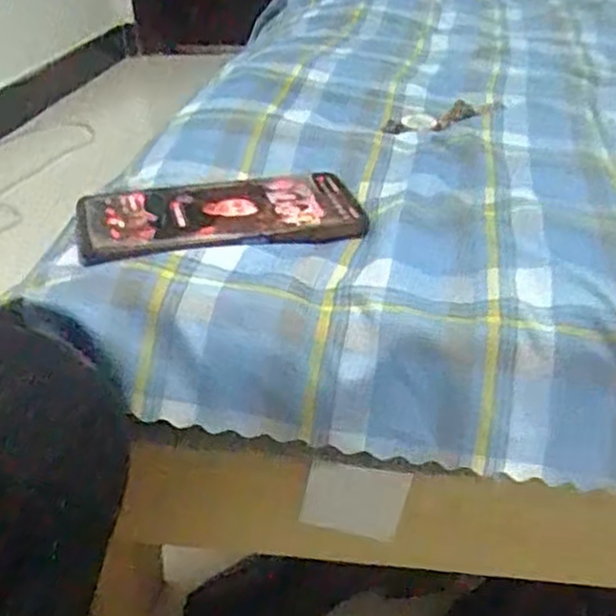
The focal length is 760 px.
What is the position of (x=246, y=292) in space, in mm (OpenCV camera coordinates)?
(-31, -8, 388)

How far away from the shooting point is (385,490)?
0.46 metres

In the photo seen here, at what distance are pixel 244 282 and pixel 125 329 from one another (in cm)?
6.4

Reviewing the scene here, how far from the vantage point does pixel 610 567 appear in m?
0.47

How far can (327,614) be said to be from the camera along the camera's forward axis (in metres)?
0.69

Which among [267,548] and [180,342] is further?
[267,548]

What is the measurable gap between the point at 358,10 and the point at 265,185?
515 mm

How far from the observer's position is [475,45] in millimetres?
829

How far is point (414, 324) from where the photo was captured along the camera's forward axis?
37.0cm

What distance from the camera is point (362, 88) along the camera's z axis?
0.66m

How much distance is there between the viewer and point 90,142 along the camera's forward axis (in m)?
2.03

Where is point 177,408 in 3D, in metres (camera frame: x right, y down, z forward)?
(-0.065, 0.050, 0.378)

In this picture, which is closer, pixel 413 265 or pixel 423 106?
pixel 413 265

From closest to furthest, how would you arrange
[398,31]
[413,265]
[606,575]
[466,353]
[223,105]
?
1. [466,353]
2. [413,265]
3. [606,575]
4. [223,105]
5. [398,31]

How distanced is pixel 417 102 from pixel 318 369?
348 mm

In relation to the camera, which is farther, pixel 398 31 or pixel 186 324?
pixel 398 31

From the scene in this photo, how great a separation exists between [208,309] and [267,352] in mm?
37

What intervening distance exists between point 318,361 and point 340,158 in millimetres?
201

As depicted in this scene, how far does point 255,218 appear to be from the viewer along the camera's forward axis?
17.99 inches

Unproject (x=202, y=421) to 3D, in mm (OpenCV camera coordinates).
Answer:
(-52, 57, 378)

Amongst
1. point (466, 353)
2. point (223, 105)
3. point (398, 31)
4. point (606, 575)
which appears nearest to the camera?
point (466, 353)

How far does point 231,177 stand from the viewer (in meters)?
0.50

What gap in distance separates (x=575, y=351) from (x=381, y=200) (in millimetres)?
160
